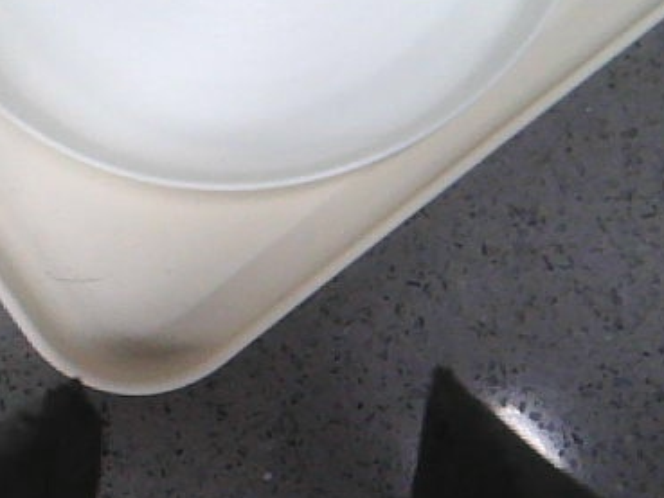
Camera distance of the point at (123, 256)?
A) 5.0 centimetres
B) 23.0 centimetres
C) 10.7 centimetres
B) 23.0 centimetres
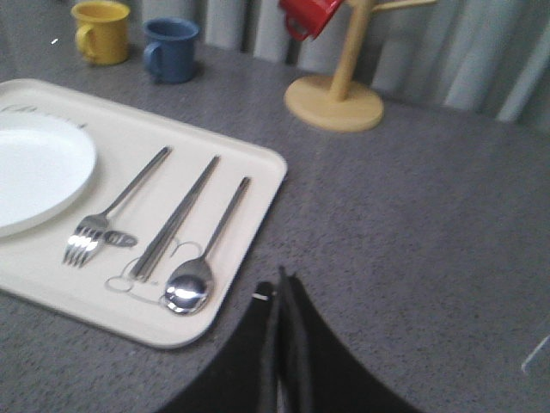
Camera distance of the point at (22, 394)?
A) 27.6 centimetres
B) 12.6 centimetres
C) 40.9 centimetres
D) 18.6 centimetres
A) 27.6 centimetres
